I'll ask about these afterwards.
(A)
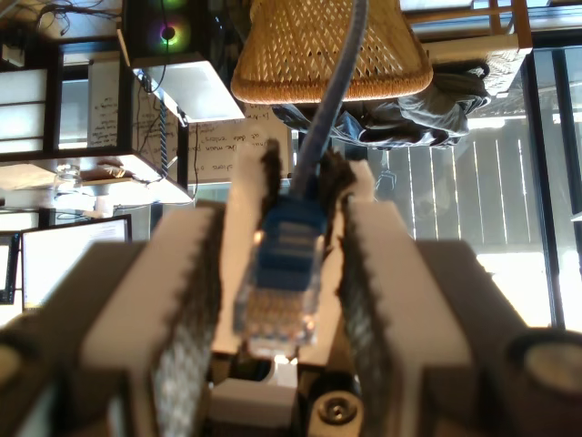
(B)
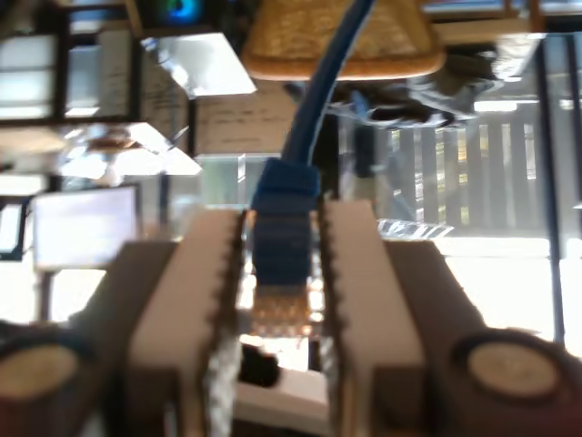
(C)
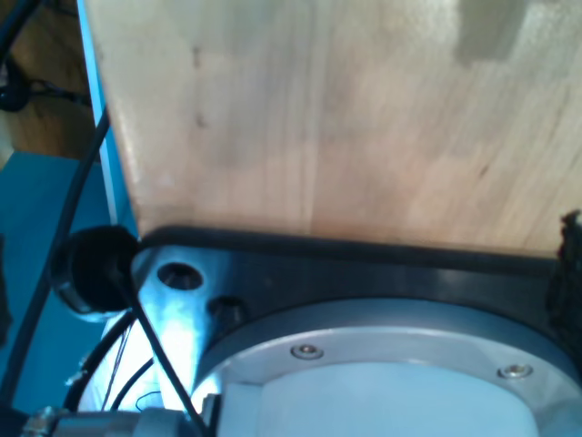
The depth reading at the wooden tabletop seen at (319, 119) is 0.1 metres.
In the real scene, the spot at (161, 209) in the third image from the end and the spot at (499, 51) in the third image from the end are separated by 1.6 metres, point to point.
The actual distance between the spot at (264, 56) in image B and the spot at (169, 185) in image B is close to 1.4 metres.
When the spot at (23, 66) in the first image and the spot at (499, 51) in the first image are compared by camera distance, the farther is the spot at (23, 66) in the first image.
